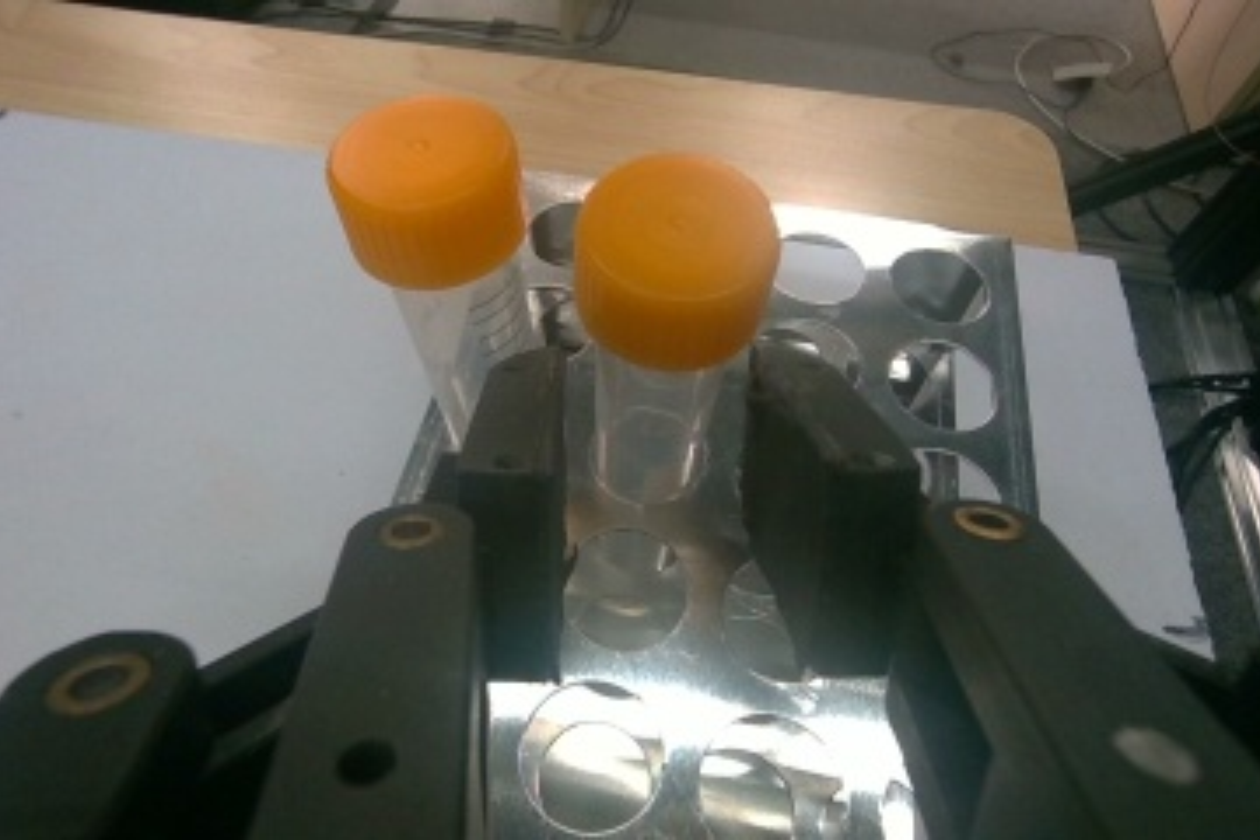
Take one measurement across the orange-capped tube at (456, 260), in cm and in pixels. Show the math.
Real size ≈ 3.1 cm
Opposite edges: (400, 103), (493, 363)
Apparent size = sqrt((493 - 400)^2 + (363 - 103)^2) = 276 px
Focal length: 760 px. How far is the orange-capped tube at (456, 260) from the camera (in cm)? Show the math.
Depth = focal length * real size / apparent size = 760 * 3.1 / 276 = 8.5 cm
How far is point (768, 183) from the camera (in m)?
0.295
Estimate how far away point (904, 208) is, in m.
0.288
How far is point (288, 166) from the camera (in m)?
0.269
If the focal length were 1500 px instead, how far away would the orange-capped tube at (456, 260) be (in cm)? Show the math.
Depth = focal length * real size / apparent size = 1500 * 3.1 / 276 = 16.8 cm
